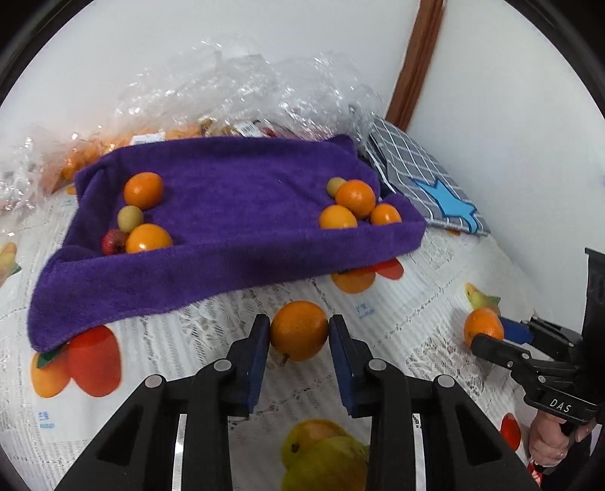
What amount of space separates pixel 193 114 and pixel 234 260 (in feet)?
1.01

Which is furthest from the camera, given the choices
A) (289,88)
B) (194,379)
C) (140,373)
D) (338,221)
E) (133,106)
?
(289,88)

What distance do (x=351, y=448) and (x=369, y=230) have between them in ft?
0.51

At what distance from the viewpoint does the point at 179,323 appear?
0.13m

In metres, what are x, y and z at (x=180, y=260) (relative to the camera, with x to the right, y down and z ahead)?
(-0.068, -0.001, 0.121)

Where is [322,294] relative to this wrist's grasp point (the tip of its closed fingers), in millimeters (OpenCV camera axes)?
(18, -11, 41)

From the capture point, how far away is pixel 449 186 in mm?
393

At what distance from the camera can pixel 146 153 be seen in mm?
219

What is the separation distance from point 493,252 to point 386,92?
21.06 inches

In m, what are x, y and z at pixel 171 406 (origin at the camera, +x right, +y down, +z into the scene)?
(-0.044, 0.051, 0.060)

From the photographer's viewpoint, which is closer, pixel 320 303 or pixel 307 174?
pixel 320 303

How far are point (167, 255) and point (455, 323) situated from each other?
240mm

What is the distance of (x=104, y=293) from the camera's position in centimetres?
10.2

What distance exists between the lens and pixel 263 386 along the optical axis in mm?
116

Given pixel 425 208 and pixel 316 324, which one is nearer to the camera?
pixel 316 324

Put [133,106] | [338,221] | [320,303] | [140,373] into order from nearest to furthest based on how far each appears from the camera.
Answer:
[140,373] < [320,303] < [338,221] < [133,106]

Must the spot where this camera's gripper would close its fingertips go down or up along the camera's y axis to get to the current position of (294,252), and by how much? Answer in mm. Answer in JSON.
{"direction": "up", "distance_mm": 41}

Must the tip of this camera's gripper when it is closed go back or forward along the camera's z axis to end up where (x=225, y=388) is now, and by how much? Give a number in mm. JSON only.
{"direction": "back", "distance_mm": 62}

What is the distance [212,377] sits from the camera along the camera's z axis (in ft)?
0.23

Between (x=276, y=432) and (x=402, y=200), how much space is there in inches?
10.25

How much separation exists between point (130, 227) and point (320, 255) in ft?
0.50

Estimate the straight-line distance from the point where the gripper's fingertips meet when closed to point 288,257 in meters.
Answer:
0.05

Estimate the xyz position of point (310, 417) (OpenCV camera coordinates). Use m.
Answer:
(0.006, 0.087, 0.107)

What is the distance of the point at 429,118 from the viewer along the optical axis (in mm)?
500

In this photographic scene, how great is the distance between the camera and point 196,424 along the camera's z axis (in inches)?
1.89

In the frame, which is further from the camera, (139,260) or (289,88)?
(289,88)

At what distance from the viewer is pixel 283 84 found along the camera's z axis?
31.5cm
